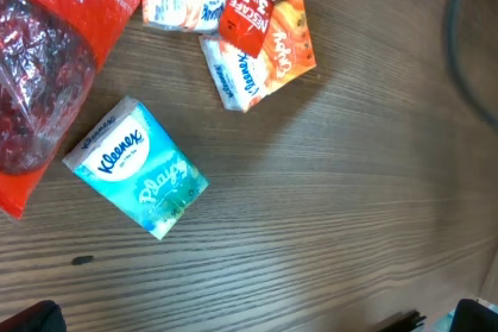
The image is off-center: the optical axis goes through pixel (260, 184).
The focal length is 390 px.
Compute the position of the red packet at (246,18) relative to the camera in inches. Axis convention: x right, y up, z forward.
(-0.3, 3.8, 8.9)
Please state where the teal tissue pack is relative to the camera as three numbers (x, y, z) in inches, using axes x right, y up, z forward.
(-2.8, 0.5, 8.2)
